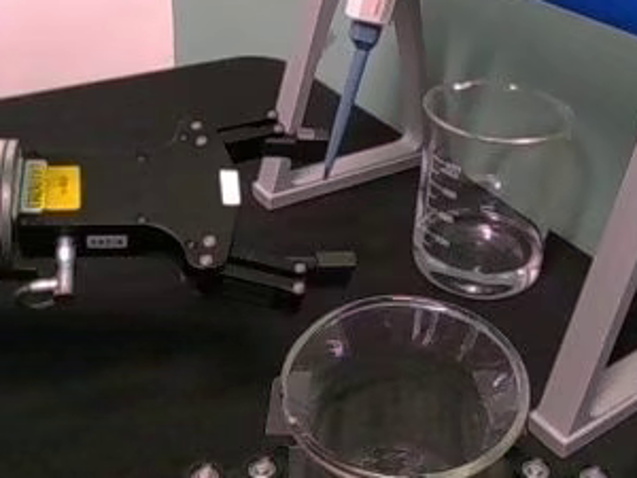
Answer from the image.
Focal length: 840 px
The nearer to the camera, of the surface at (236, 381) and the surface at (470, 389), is the surface at (470, 389).
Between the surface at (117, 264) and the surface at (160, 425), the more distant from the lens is the surface at (117, 264).
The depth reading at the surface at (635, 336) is 51.6cm.
